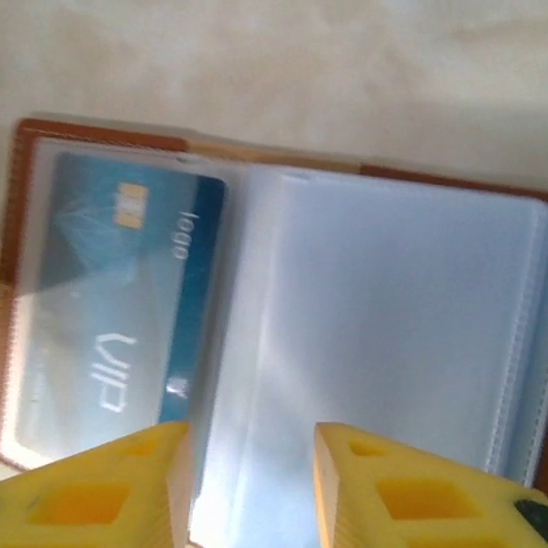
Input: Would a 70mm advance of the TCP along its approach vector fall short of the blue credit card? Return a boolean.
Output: False
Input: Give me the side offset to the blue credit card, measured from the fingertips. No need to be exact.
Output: 35mm to the left.
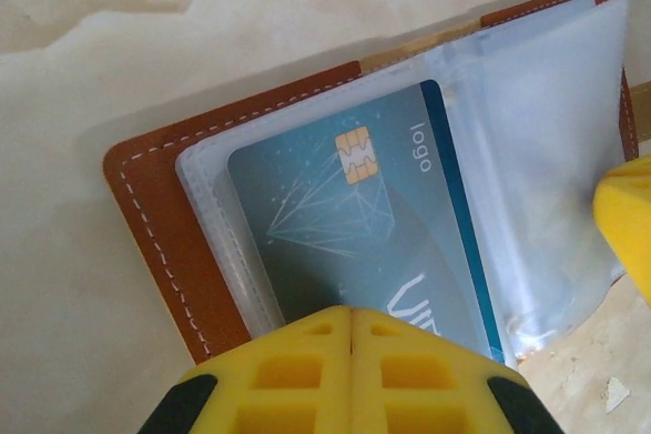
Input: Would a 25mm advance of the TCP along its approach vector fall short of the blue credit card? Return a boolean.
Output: False
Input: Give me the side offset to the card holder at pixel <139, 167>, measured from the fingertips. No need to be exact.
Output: 41mm to the left.
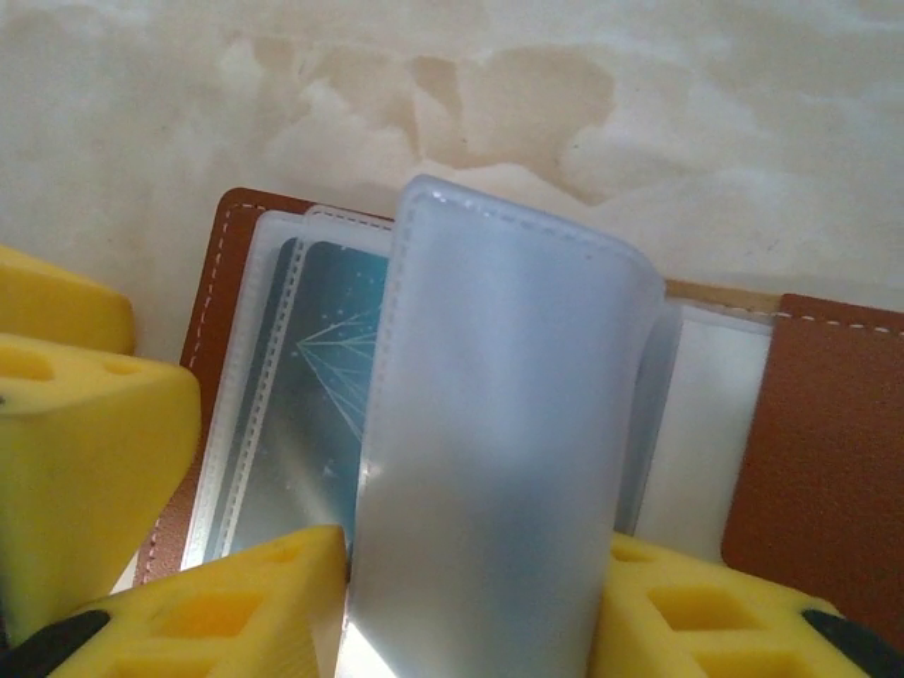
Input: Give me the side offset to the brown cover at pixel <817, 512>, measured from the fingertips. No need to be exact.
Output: 58mm to the right.
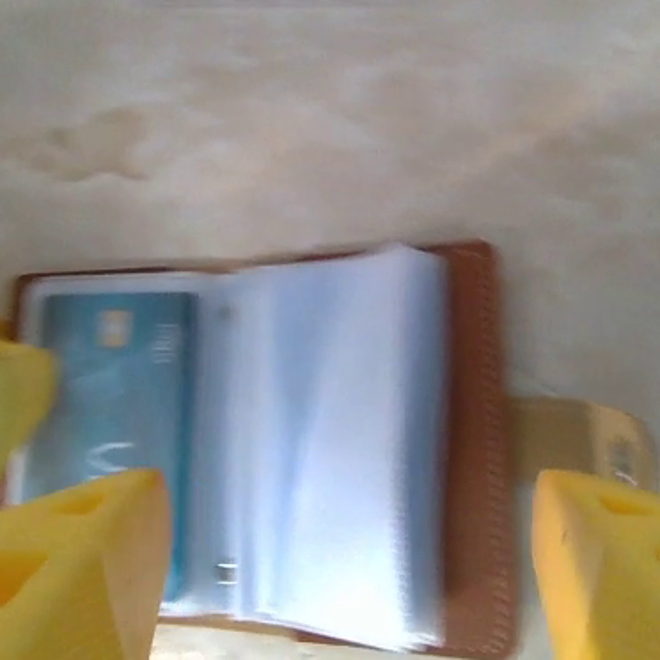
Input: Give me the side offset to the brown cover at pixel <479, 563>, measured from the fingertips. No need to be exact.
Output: 32mm to the right.
